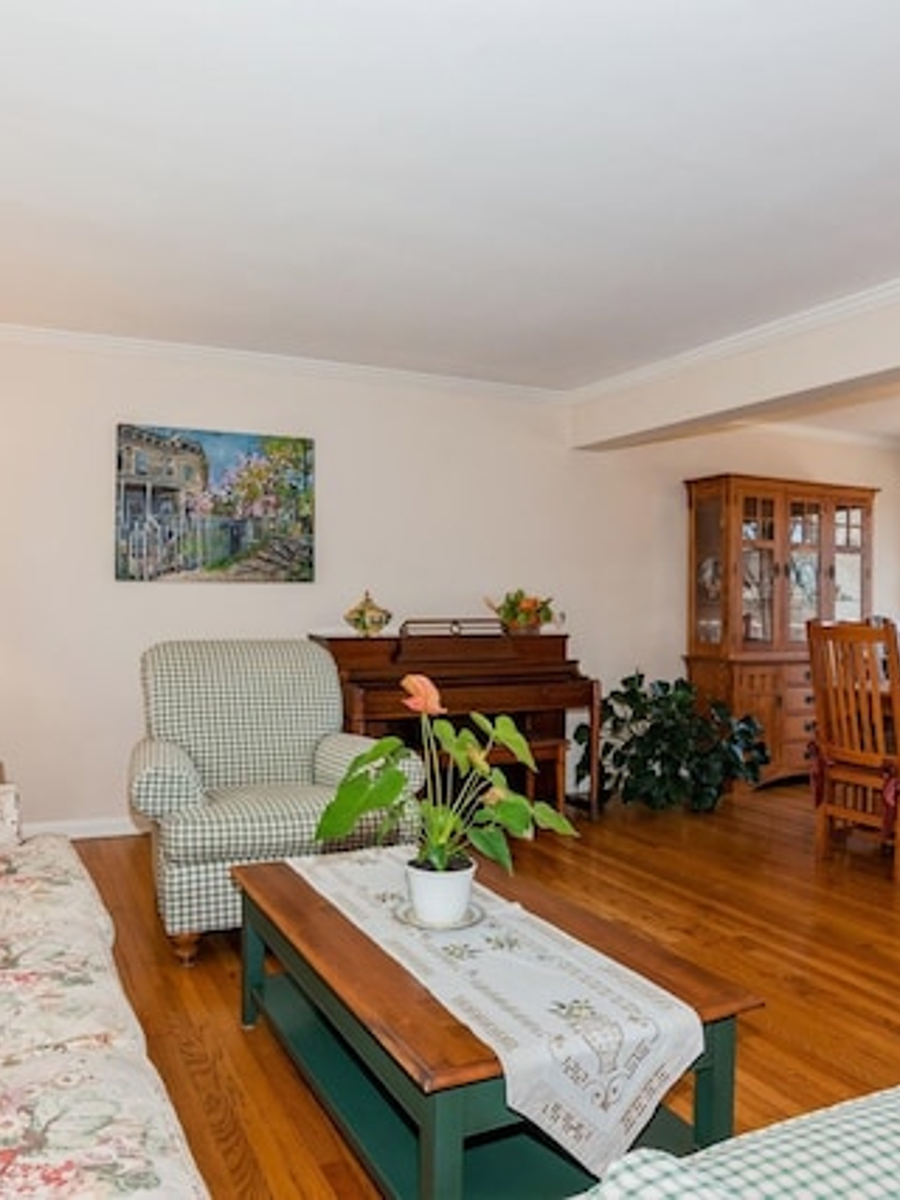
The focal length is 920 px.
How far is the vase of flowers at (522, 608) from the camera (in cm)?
486.7
